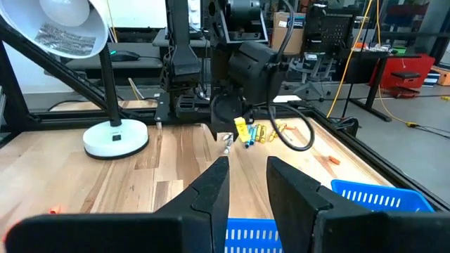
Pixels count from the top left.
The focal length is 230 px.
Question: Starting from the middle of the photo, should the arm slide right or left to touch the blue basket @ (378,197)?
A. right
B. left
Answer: A.

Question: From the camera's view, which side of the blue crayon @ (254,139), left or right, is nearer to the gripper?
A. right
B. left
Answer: B.

